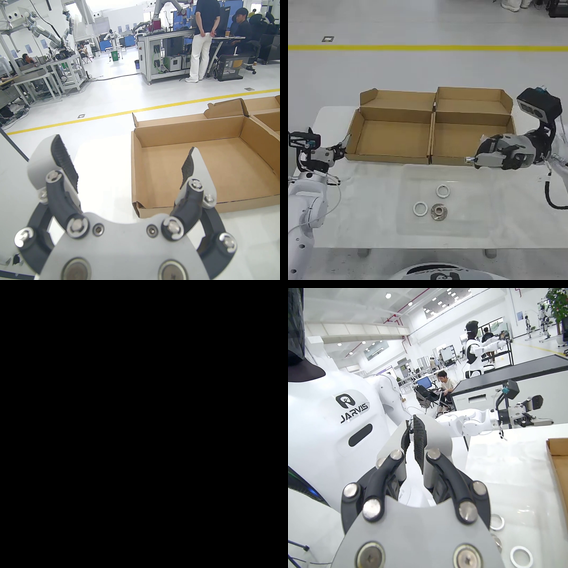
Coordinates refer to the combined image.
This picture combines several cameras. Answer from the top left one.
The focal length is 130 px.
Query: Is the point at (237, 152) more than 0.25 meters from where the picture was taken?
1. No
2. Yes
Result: 2
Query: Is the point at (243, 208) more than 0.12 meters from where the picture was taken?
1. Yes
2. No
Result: 1
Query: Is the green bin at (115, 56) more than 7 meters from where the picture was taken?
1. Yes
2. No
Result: 2
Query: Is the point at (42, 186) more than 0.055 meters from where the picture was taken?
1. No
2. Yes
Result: 2
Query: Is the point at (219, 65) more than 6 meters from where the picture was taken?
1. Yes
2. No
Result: 2
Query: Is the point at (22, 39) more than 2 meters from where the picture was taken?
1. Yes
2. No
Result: 1
